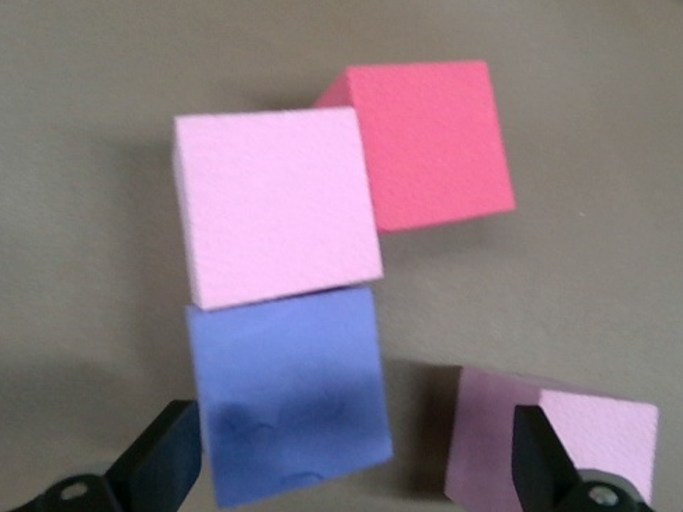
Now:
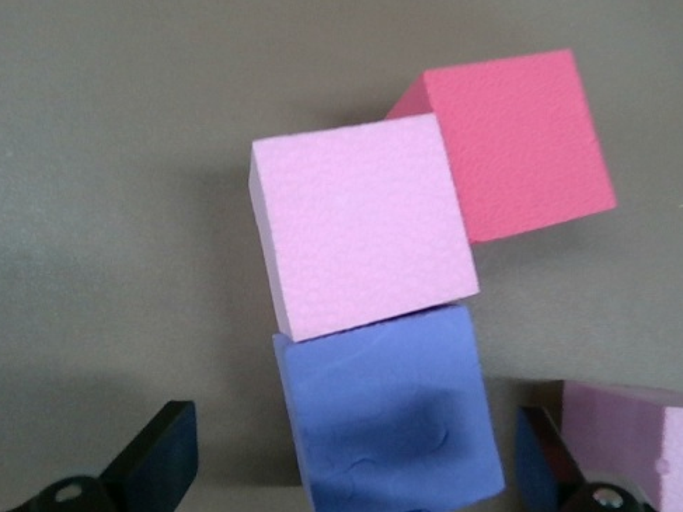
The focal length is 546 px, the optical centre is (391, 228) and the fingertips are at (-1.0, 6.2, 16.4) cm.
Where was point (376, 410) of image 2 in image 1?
[276, 379]
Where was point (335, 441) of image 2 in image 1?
[236, 405]
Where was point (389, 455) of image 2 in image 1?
[286, 421]
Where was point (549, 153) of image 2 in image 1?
[457, 154]
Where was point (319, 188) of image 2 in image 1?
[238, 168]
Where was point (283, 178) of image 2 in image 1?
[205, 156]
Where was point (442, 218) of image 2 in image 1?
[353, 205]
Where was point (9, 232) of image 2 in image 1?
out of view
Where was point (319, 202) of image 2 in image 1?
[237, 181]
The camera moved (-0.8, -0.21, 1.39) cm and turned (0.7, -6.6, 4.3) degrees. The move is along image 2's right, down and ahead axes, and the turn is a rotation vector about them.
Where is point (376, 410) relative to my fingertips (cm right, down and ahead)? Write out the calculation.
Same point in image 1: (276, 379)
Lens distortion: small
Corrected for the turn = (276, 379) rotated by (-0.7, 6.6, -4.3) degrees = (352, 389)
Shift in x = 352 − 376 = -24 px
Pixels from centre = 352 − 391 = -39 px
Depth = (focal length × move right − pixels from centre × move ahead) / shift = (546 × (-0.8) − (-39) × 1.39) / (-24) = (-436.8 − (-54.21)) / (-24) = -382.59 / (-24) = 15.9 cm
Right of the camera = (x − centre x) × depth / focal length = (376 − 391) × 15.9 / 546 = -0.4 cm
Down from the camera = (y − centre y) × depth / focal length = (410 − 228) × 15.9 / 546 = 5.3 cm
From the fingertips = (right, down, depth) − fingertips = (-0.4, 5.3, 15.9) − (-1.0, 6.2, 16.4) = (0.6, -0.9, -0.5) cm
Between the fingers? yes
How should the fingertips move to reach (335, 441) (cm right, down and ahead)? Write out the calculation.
Same point in image 1: (236, 405)
Lens distortion: small
Corrected for the turn = (236, 405) rotated by (-0.7, 6.6, -4.3) degrees = (315, 417)
Shift in y = 417 − 441 = -24 px
Pixels from centre = 417 − 228 = 189 px
Depth = (focal length × move down − pixels from centre × move ahead) / shift = (546 × (-0.21) − 189 × 1.39) / (-24) = (-114.66 − 262.71) / (-24) = -377.37 / (-24) = 15.7 cm
Right of the camera = (x − centre x) × depth / focal length = (335 − 391) × 15.7 / 546 = -1.6 cm
Down from the camera = (y − centre y) × depth / focal length = (441 − 228) × 15.7 / 546 = 6.1 cm
From the fingertips = (right, down, depth) − fingertips = (-1.6, 6.1, 15.7) − (-1.0, 6.2, 16.4) = (-0.6, -0.1, -0.7) cm
Between the fingers? yes
